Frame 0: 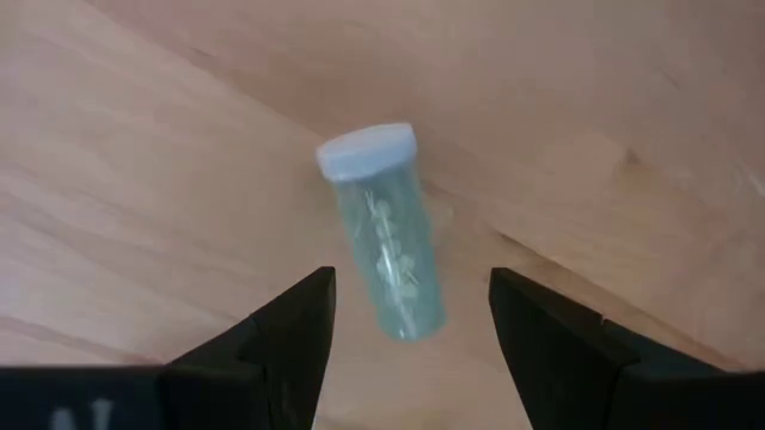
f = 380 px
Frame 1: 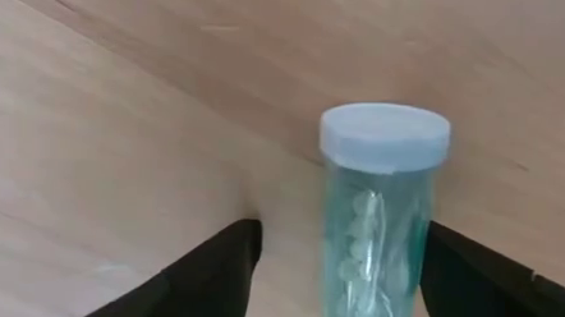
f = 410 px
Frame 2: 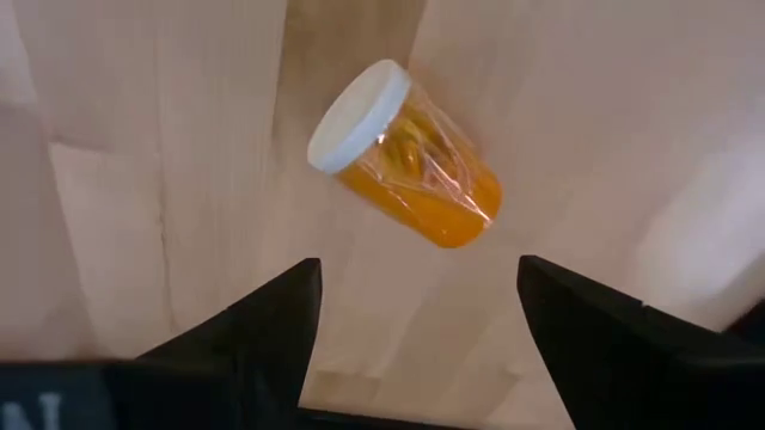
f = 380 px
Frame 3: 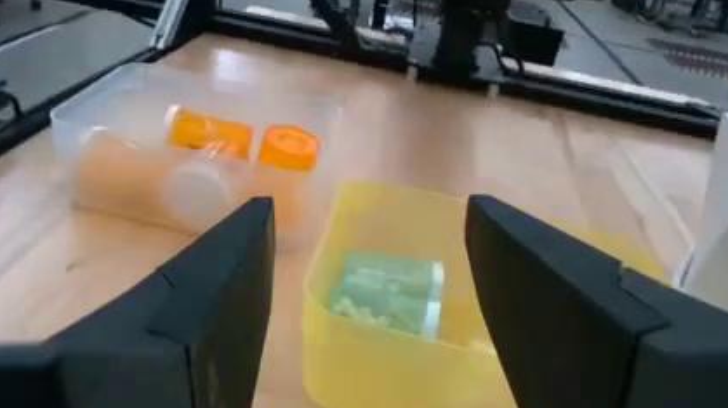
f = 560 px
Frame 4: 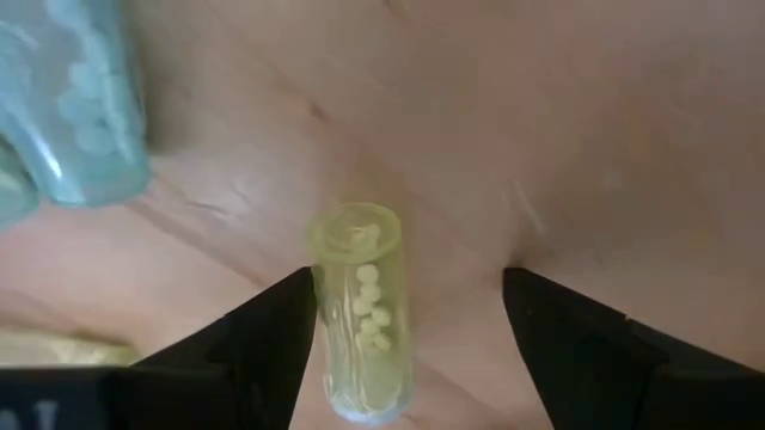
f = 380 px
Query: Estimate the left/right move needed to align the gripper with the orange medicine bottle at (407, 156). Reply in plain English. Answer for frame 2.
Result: Something like 0.002 m to the left.
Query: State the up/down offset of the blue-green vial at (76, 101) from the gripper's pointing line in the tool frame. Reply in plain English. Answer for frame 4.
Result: Go 0.051 m up.
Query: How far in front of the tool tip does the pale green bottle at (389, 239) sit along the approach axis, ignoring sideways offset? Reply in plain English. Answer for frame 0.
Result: About 0.015 m.
